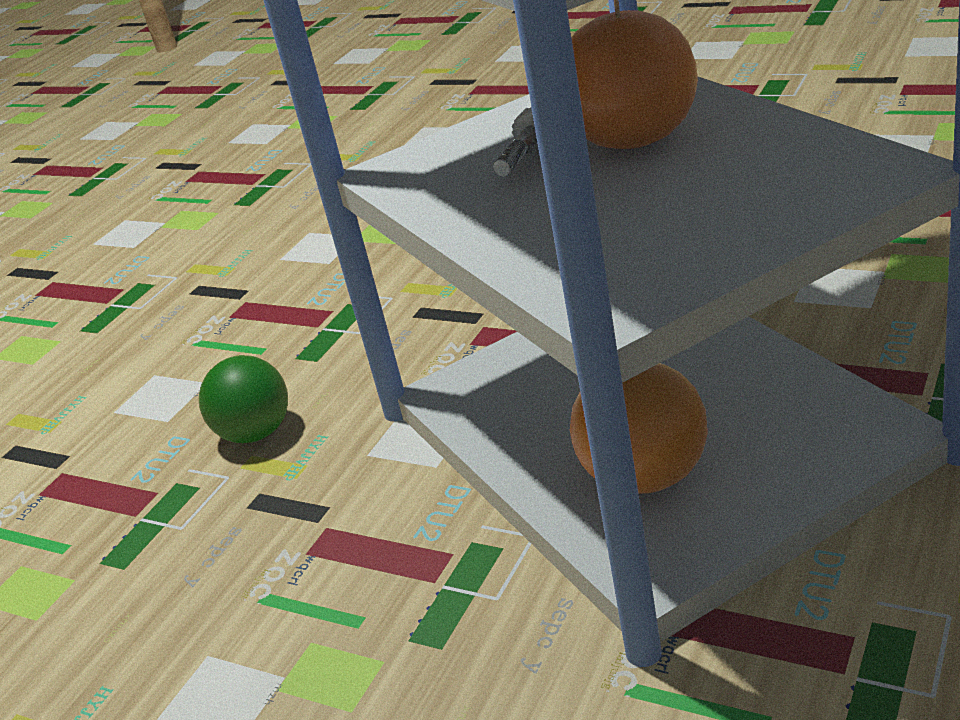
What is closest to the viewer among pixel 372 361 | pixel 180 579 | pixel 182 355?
pixel 180 579

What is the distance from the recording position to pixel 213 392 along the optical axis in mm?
729

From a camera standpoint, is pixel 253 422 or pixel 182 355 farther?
pixel 182 355

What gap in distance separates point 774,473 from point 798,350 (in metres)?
0.114

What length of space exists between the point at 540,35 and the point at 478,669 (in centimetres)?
31.7

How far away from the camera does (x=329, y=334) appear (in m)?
0.856

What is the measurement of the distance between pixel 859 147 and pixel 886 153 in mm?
15

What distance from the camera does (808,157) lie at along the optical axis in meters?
0.572

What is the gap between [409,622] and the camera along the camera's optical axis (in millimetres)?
601

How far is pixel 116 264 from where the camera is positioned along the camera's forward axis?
1024mm

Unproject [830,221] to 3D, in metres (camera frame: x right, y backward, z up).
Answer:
(0.155, -0.517, 0.061)

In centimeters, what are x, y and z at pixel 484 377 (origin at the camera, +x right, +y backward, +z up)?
(0.3, -74.3, -1.1)

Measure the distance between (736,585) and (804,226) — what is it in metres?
0.179

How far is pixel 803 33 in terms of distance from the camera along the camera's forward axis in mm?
1170

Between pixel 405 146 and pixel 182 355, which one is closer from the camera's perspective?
pixel 405 146

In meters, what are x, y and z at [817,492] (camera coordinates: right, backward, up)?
(0.174, -0.600, -0.068)

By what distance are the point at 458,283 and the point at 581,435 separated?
0.107 m

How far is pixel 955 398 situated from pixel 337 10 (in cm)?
115.0

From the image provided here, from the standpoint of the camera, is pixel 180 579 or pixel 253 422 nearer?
pixel 180 579

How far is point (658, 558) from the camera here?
583 millimetres

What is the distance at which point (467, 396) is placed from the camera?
2.393ft

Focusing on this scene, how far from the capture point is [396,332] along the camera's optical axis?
0.841 meters

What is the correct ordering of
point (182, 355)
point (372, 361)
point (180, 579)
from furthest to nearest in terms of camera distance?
point (182, 355), point (372, 361), point (180, 579)
